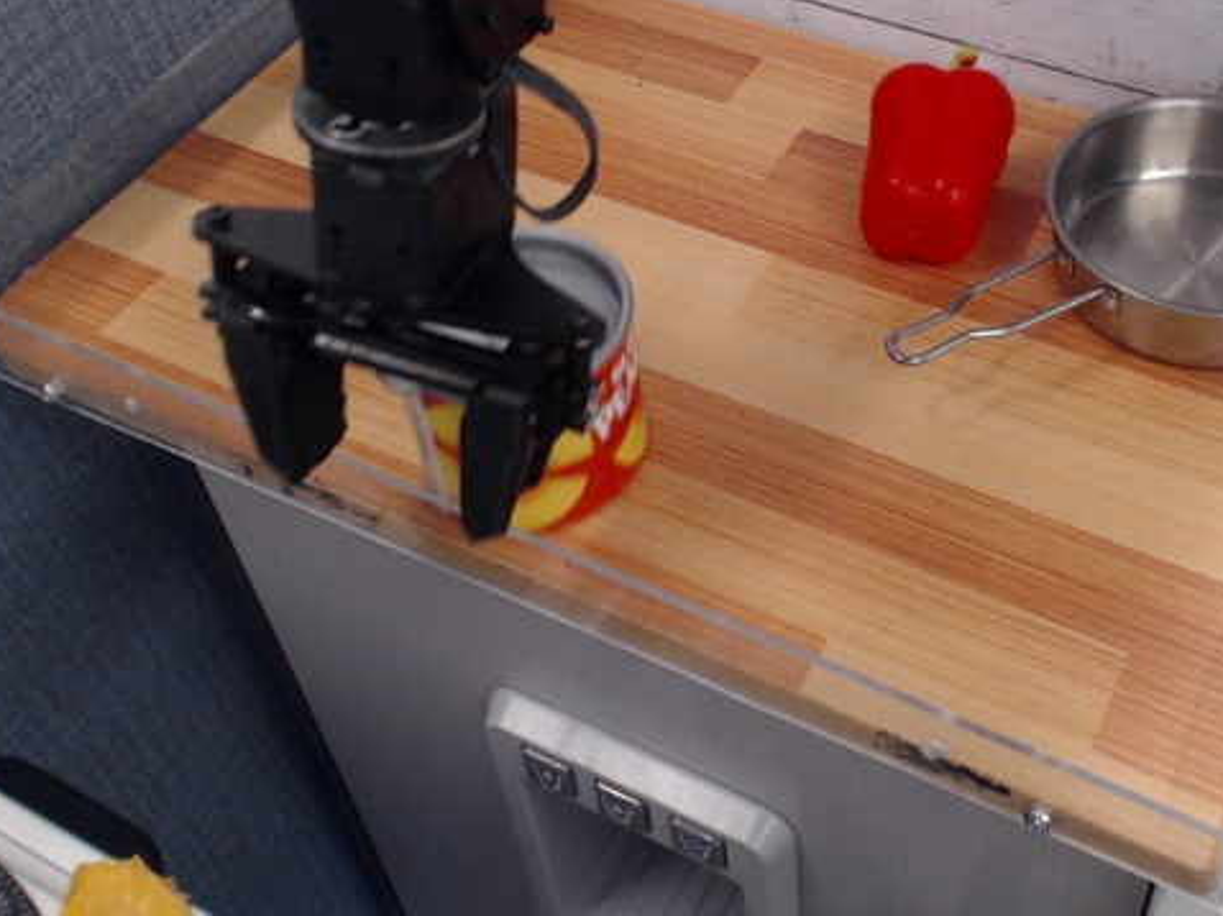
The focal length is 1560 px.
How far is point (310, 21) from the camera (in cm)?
31.1
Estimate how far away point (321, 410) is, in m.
0.394
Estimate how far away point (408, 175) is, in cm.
32.5
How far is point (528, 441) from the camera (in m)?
0.355
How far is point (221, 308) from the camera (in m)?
0.362
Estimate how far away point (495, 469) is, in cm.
36.0
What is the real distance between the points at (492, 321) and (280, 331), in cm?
5.6
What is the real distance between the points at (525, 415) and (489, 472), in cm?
2.1
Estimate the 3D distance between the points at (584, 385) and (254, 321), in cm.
7.9
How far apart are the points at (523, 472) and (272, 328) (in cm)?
6.7
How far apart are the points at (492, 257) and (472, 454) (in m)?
0.046
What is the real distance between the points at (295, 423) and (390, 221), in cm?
7.8
